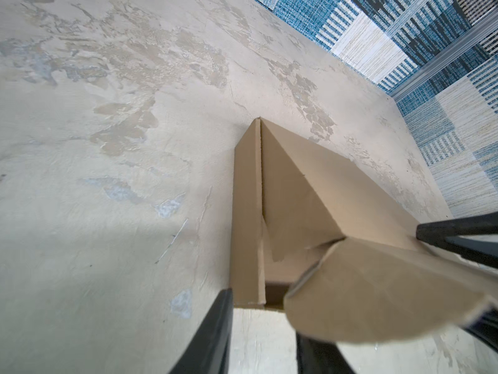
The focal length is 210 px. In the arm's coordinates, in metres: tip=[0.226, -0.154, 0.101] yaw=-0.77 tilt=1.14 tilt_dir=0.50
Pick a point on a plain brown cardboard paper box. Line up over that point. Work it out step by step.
Plain brown cardboard paper box: at (327, 217)
Going straight down, the gripper lands at: (260, 301)
Error right in the picture ≈ 0.027 m
Error up in the picture ≈ 0.035 m
Picture right, in the arm's axes = (cos(yaw), sin(yaw)) = (cos(-0.77), sin(-0.77)) = (0.718, -0.696)
Picture up, in the arm's axes = (-sin(yaw), cos(yaw)) = (0.696, 0.718)
Move = error right × picture right + error up × picture up = 0.027 × (0.718, -0.696) + 0.035 × (0.696, 0.718) = (0.044, 0.006) m
Goal = tip + move = (0.226, -0.154) + (0.044, 0.006) = (0.270, -0.148) m
Distance to move = √(0.044² + 0.006²) = 0.044 m
Lined up already (within 0.02 m)? 0.044 ≥ 0.02, so no
